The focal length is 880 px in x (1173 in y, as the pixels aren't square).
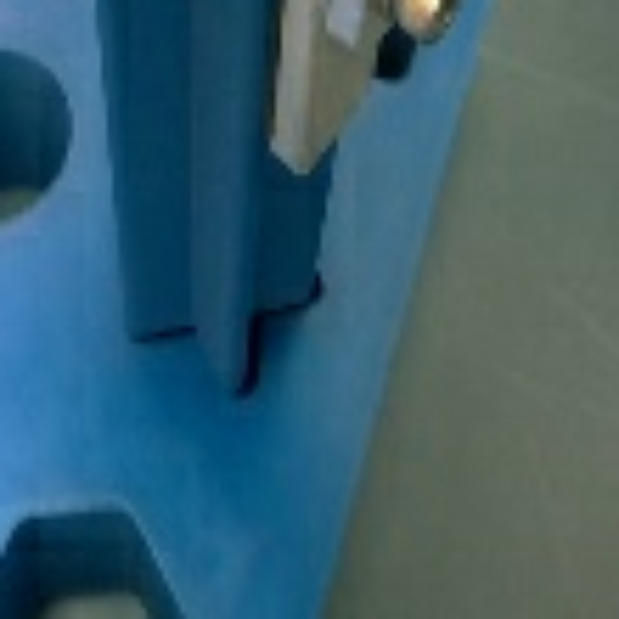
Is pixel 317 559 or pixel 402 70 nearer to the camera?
pixel 317 559

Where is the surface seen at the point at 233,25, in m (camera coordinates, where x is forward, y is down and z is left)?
(0.119, -0.029, 0.010)

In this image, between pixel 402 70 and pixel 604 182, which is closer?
pixel 402 70

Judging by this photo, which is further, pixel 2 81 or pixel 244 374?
pixel 2 81

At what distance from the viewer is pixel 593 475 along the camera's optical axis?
0.844ft

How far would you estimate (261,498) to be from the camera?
188 millimetres

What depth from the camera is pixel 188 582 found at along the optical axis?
17.9cm

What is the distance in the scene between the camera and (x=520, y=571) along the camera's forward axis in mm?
245

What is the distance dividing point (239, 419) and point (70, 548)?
4.4 centimetres

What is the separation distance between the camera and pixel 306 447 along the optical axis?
19.4 centimetres

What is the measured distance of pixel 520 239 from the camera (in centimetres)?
28.3

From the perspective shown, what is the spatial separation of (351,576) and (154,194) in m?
0.115

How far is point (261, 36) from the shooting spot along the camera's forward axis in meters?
0.118

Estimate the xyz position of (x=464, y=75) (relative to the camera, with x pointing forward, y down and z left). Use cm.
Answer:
(23.9, -4.7, -4.0)

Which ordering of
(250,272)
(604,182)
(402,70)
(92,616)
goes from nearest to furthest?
(250,272)
(92,616)
(402,70)
(604,182)

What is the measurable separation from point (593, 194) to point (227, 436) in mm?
154

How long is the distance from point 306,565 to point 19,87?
12.3cm

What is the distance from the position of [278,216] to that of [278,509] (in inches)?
2.07

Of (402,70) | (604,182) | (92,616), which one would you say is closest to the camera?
(92,616)

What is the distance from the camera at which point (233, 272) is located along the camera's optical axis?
155 millimetres

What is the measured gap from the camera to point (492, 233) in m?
0.282

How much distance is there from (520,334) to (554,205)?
38 millimetres

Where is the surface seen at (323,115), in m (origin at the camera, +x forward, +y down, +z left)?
(0.123, -0.020, -0.002)
